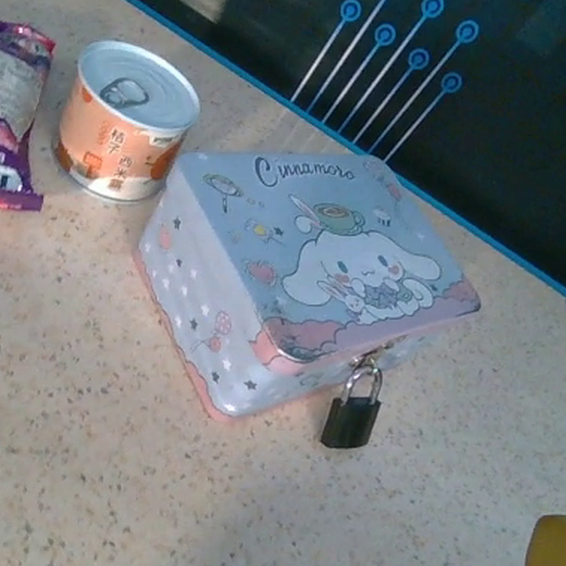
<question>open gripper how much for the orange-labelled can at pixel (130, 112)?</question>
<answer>6.9 cm</answer>
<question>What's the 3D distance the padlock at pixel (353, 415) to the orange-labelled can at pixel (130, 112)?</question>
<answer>21.3 cm</answer>
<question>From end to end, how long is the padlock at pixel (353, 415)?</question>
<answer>5.4 cm</answer>
